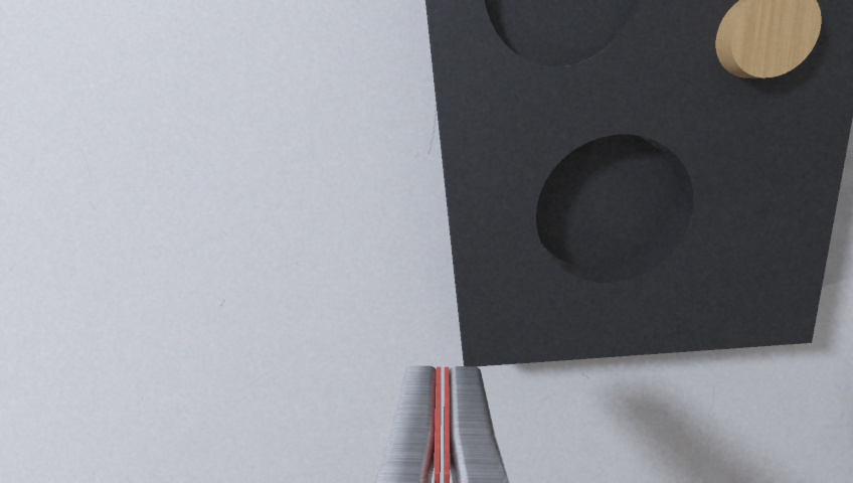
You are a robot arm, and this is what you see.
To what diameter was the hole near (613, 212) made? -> 47 mm
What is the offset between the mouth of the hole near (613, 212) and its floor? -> 12 mm
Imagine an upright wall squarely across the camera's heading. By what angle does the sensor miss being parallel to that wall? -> 71°
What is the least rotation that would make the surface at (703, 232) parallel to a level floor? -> 0°
